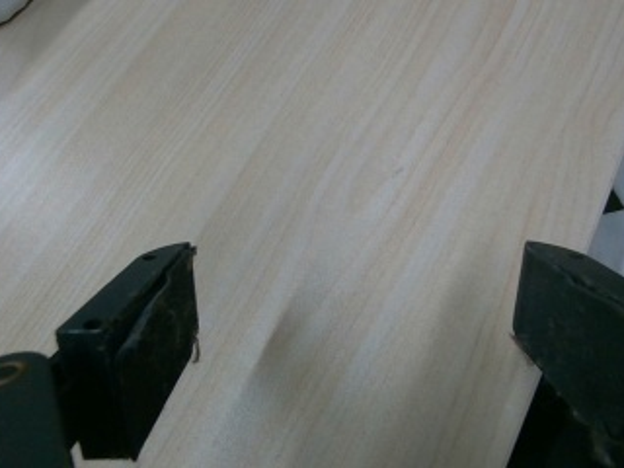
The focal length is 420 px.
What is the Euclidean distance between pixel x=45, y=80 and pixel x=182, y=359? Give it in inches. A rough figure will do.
7

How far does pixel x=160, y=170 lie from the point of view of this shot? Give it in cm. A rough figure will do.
16

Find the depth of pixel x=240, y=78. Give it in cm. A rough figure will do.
17

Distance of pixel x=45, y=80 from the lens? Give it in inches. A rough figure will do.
8

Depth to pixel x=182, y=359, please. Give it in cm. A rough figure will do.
9

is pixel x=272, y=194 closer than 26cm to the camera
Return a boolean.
True

